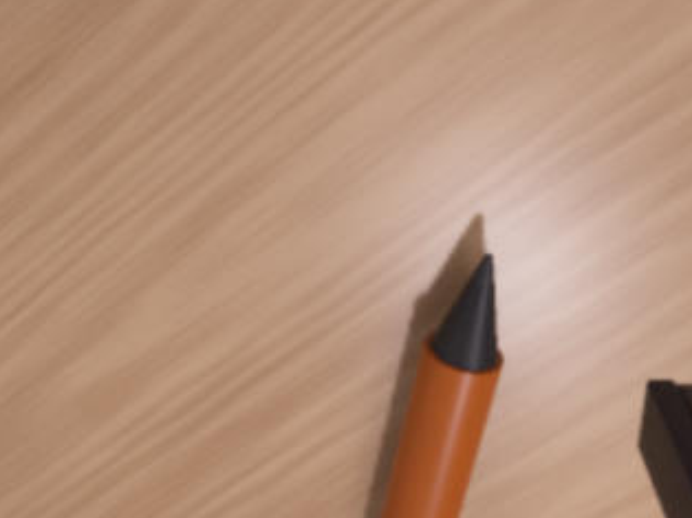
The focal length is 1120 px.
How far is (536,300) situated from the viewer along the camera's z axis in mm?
253

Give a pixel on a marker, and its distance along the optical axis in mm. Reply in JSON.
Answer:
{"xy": [435, 461], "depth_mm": 252}

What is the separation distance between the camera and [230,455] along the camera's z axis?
0.275m

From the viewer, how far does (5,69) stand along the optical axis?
0.229 metres

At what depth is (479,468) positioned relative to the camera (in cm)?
27.5

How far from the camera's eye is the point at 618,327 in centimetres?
25.6
